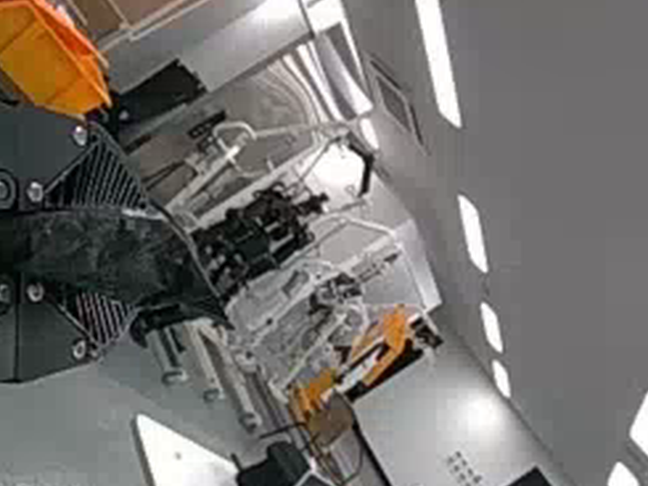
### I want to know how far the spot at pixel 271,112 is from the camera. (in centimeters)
The depth is 520.0 centimeters.

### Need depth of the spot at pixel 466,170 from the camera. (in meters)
It's 5.124 meters away.

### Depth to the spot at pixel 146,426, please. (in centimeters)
107.4 centimeters, roughly.

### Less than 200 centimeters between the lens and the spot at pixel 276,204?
No.

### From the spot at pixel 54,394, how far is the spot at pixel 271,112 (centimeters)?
It's about 349.4 centimeters.

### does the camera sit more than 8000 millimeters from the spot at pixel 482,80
No.

